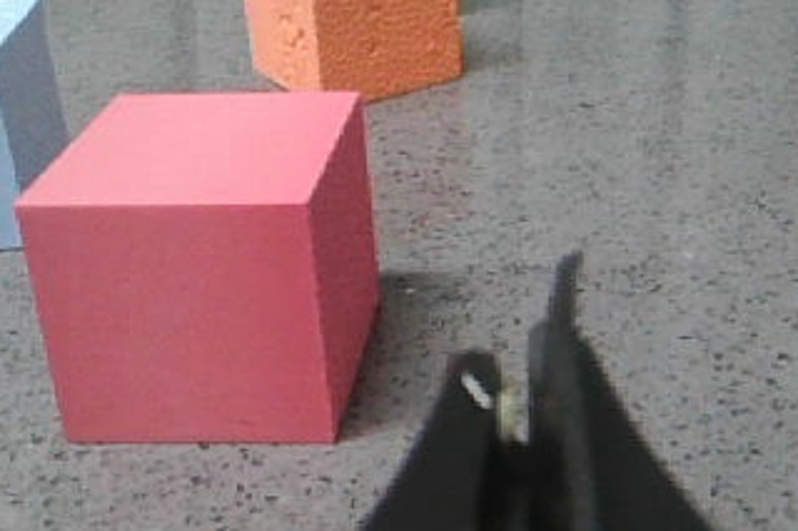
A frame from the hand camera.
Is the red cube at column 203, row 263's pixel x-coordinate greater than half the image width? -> no
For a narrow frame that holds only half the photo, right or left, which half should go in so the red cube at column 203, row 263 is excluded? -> right
